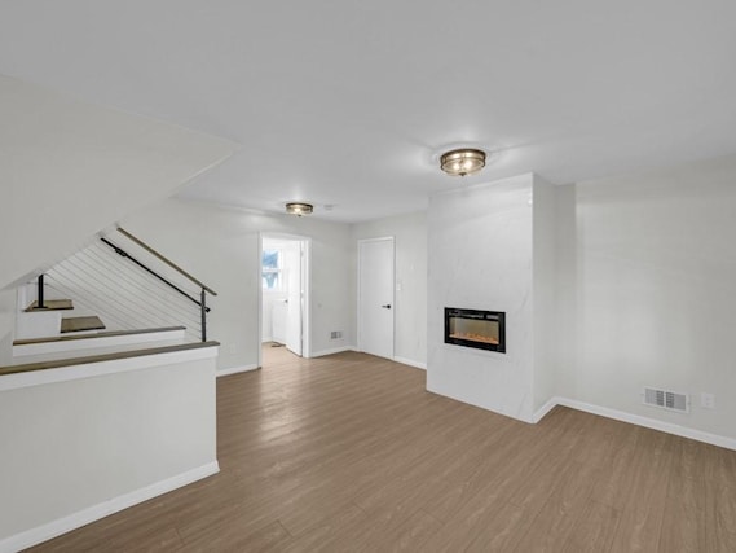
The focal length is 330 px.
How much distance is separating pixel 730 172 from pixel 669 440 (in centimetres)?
235

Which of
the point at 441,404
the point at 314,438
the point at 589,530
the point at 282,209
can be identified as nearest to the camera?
the point at 589,530

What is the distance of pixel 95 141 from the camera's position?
6.56 feet

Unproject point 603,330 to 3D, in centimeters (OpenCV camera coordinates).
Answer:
(244, 56, 323)

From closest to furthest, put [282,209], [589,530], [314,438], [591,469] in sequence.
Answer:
[589,530], [591,469], [314,438], [282,209]

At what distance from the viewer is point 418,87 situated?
67.8 inches

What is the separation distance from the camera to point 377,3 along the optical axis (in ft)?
3.94

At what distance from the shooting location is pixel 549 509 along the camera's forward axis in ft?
6.47

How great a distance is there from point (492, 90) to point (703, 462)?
3.18m

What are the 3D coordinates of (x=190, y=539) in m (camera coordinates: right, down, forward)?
(-0.97, 1.44, 1.85)

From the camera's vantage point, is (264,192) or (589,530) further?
(264,192)

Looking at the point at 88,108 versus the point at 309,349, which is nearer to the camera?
the point at 88,108

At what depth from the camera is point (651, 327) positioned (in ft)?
9.61

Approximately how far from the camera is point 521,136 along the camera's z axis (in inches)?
90.1

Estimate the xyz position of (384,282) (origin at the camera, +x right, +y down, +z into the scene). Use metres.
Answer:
(0.32, 0.11, 5.74)

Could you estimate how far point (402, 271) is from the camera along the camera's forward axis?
540cm

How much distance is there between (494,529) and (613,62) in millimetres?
2528

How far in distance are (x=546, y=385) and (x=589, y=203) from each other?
1974 millimetres

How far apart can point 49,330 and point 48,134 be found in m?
1.75

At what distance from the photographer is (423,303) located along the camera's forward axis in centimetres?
509

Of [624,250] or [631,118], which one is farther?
[624,250]

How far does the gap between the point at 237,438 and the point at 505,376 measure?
8.68 ft

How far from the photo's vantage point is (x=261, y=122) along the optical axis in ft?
7.24
